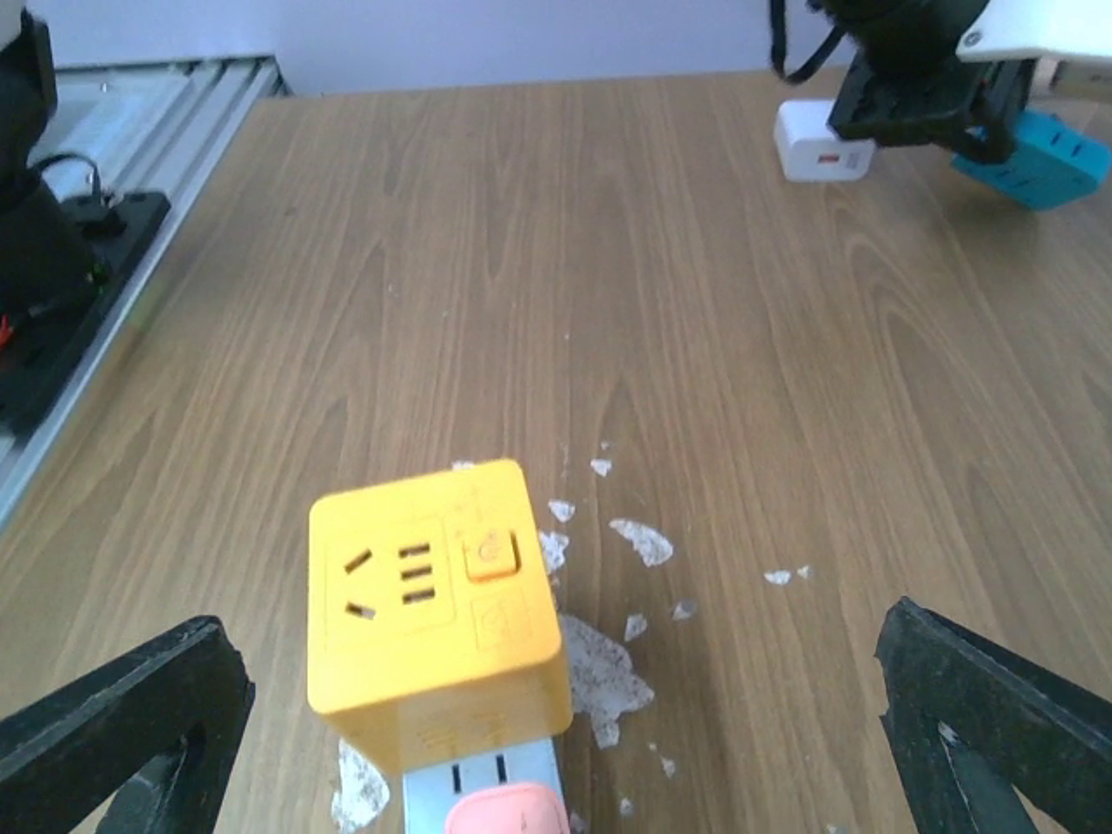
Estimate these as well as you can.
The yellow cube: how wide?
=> Approximately 58 millimetres.
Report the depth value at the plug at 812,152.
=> Maybe 412 millimetres.
